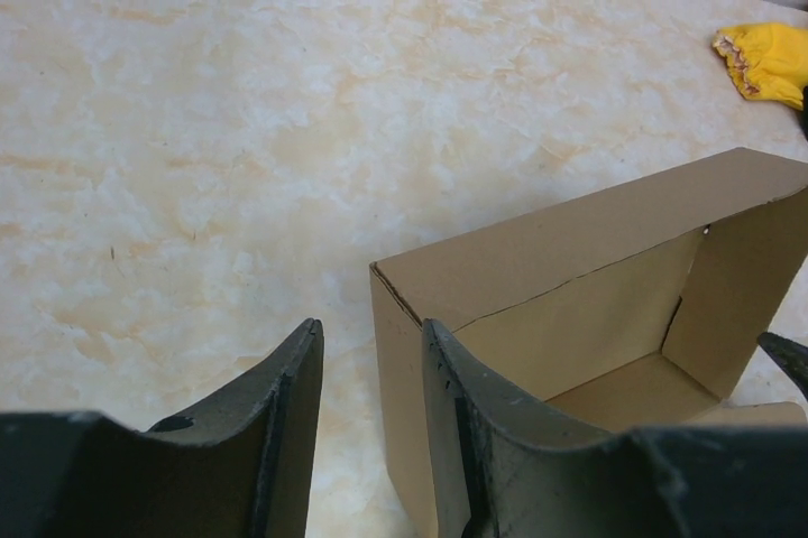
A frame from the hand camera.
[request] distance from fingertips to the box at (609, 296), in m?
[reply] Around 0.250 metres
